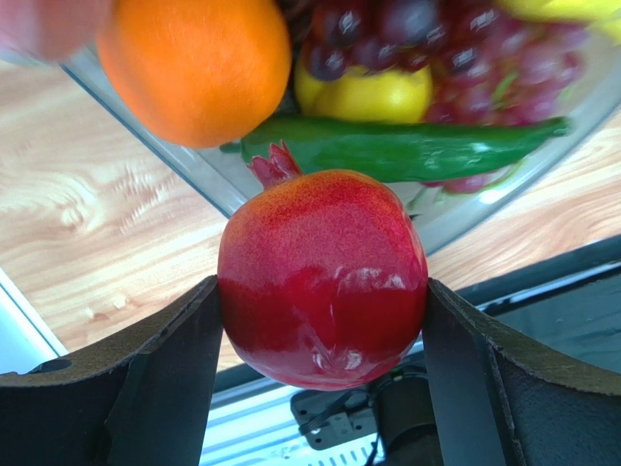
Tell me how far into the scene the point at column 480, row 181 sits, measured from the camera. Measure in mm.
About 206 millimeters from the camera.
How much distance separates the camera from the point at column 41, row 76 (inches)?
Somewhere near 10.2 inches.
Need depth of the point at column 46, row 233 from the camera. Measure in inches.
Estimated at 11.9 inches.
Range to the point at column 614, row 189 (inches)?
Around 12.5 inches.
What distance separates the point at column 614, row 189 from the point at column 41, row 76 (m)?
They're about 0.410 meters apart.
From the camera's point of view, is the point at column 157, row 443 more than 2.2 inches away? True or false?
true
